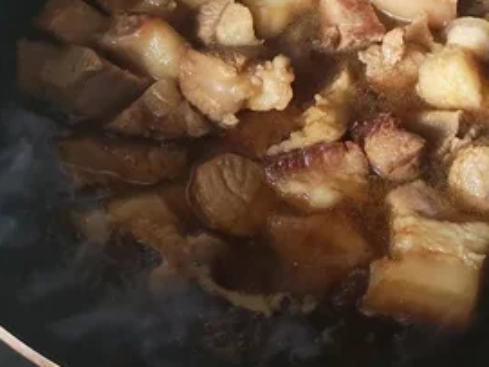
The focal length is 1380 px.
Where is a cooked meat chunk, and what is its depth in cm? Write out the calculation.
Location: (74, 80)
Endpoints: (17, 60), (138, 96)
Apparent size = √((138 − 17)² + (96 − 60)²) = 126 px
Physical size ≈ 4.0 cm
Distance = focal length × physical size / apparent size = 1380 × 4.0 / 126 = 43.8 cm
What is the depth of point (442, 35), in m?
0.461
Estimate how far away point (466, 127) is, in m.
0.445
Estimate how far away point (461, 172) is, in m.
0.429
